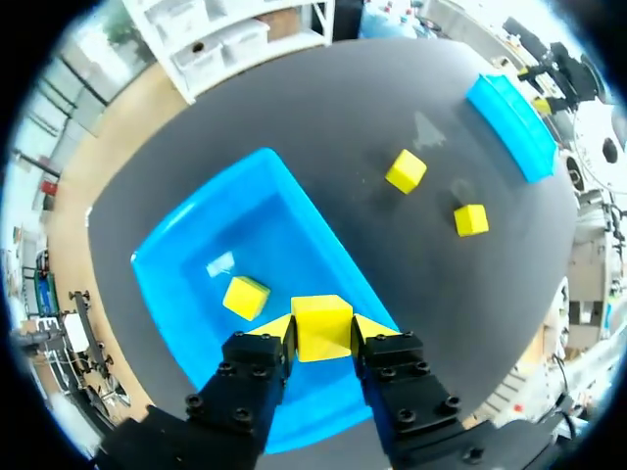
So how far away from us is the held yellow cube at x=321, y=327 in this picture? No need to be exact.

10 cm.

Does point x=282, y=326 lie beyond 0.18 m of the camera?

no

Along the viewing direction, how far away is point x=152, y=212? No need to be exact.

Roughly 20 cm from the viewpoint.

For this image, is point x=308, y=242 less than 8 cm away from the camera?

no

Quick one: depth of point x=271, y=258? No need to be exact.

Maybe 20 cm.

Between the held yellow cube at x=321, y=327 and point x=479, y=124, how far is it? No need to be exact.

41 cm or so.

